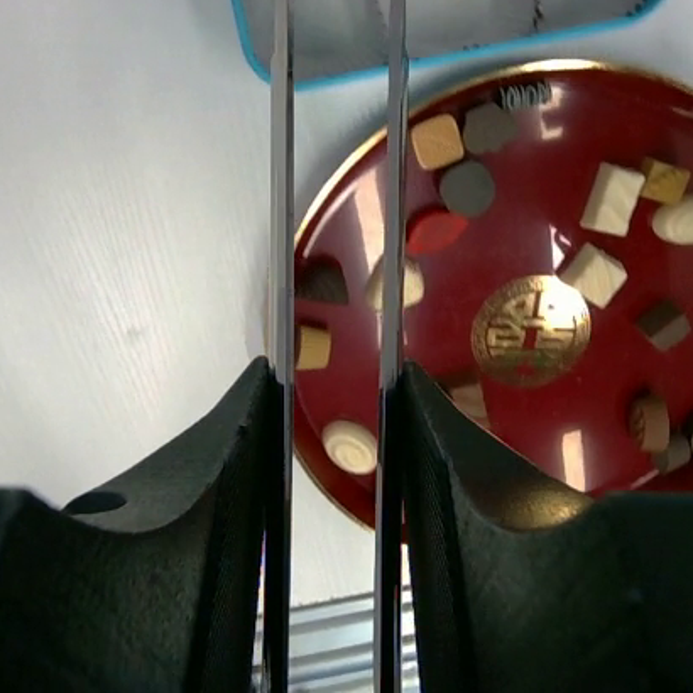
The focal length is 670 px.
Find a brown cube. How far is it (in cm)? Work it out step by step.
Location: (665, 325)
Edge pixels: (651, 309), (680, 342)
Apparent size = sqrt((680 - 651)**2 + (342 - 309)**2) = 44 px
Real size ~ 2.4 cm
Depth = focal length * real size / apparent size = 670 * 2.4 / 44 = 36.5 cm
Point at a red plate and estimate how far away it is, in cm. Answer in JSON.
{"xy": [587, 114], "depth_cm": 34.1}
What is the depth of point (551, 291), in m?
0.375
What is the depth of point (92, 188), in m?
0.339
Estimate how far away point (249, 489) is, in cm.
8.4
